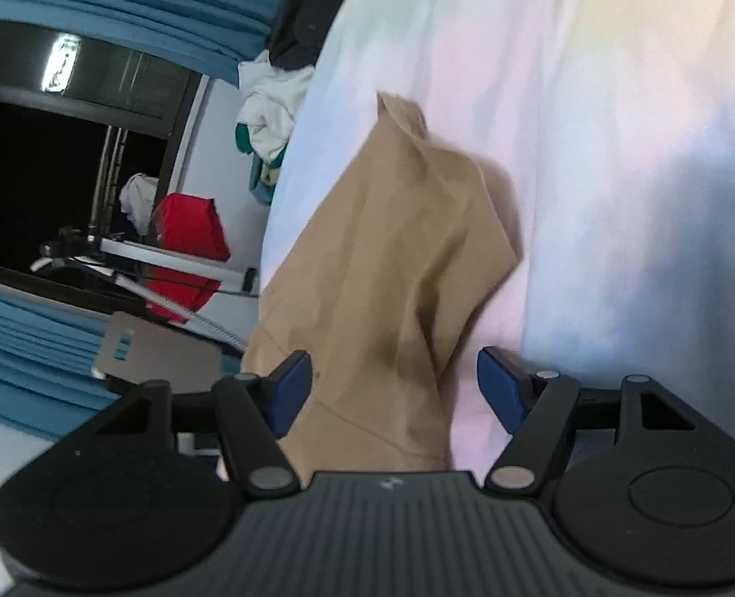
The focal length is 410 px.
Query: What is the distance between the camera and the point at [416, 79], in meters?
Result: I'd say 0.235m.
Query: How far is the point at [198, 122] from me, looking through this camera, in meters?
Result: 1.295m or so.
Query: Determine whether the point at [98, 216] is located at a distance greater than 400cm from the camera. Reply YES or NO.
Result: NO
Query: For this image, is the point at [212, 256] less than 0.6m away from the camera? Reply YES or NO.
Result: NO
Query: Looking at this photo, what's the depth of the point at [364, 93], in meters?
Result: The camera is 0.293m from the point at [364, 93].
